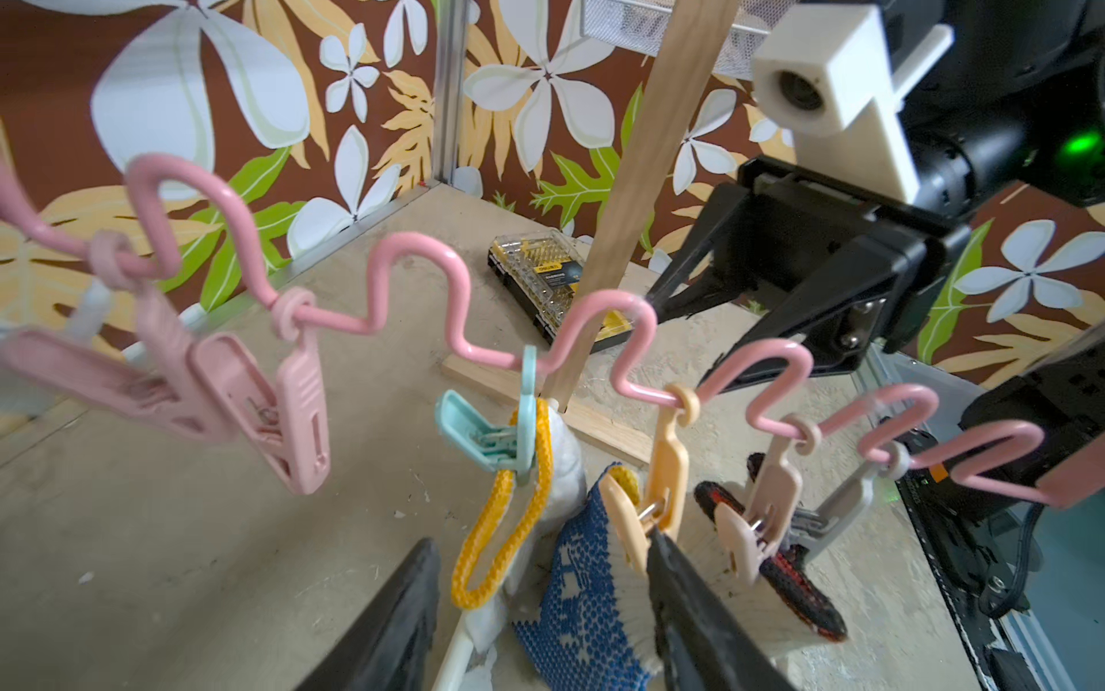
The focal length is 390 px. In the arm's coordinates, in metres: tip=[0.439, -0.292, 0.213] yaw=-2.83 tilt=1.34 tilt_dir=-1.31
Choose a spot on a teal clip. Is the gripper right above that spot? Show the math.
Teal clip: at (500, 447)
Going straight down, the gripper lands: below the image
Offset right in the image ≈ -0.012 m
Offset up in the image ≈ 0.044 m
Image right, in the arm's axes = (cos(yaw), sin(yaw)) = (cos(-2.83), sin(-2.83)) = (-0.952, -0.307)
Image up, in the arm's axes = (-sin(yaw), cos(yaw)) = (0.307, -0.952)
Move = offset right × image right + offset up × image up = -0.012 × (-0.952, -0.307) + 0.044 × (0.307, -0.952) = (0.025, -0.038) m
Target = tip + move = (0.439, -0.292) + (0.025, -0.038) = (0.464, -0.330) m
Distance to move = √(0.025² + (-0.038)²) = 0.045 m
Lined up (within 0.02 m)? 0.045 ≥ 0.02, so no
